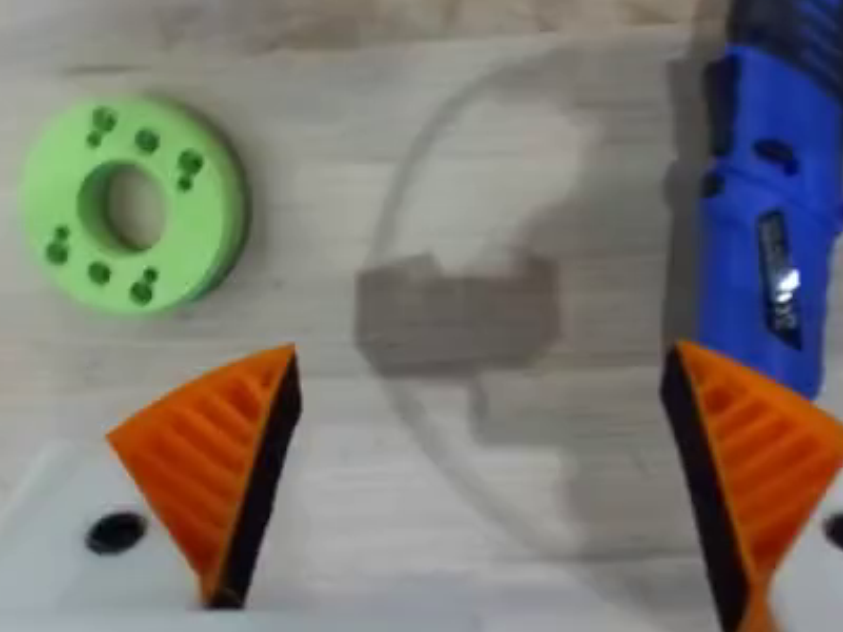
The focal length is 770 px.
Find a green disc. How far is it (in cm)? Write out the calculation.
Position in the image: (110, 133)
Edges: (23, 217), (246, 193)
Size in pixels = sqrt((246 - 23)^2 + (217 - 193)^2) = 224 px
Actual size ≈ 9.1 cm
Depth = focal length * actual size / size in pixels = 770 * 9.1 / 224 = 31.3 cm
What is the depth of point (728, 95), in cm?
28.0
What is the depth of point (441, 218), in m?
0.324
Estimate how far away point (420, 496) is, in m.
0.348
